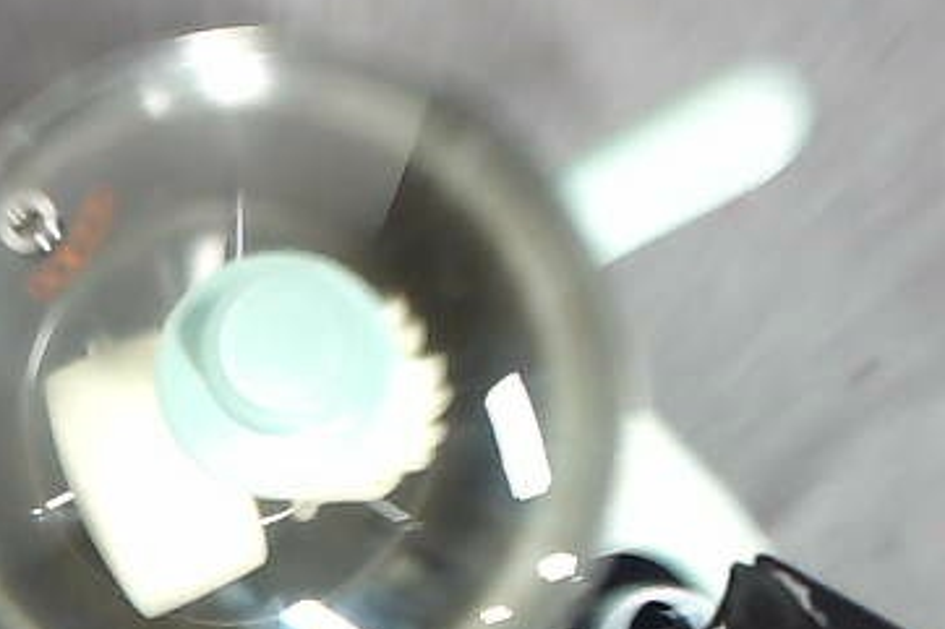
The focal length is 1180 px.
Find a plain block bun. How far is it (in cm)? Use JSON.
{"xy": [144, 484], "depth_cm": 26.3}
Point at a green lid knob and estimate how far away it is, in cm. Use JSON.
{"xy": [272, 356], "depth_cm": 21.0}
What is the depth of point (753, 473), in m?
0.417
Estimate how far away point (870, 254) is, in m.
0.438
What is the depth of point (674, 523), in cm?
34.9
